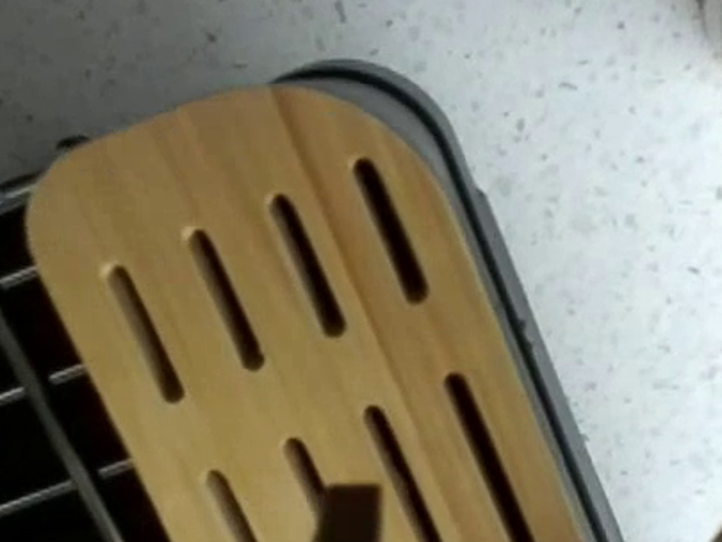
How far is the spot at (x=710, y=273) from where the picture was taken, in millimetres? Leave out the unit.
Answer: 385
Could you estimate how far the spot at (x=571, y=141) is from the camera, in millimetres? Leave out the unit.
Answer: 380
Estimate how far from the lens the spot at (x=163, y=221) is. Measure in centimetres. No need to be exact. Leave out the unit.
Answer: 20
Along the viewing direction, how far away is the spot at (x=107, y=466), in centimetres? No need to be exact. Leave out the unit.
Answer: 24
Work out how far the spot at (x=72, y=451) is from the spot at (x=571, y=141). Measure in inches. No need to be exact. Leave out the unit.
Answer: 8
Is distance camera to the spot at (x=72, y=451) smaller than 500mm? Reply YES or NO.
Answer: YES
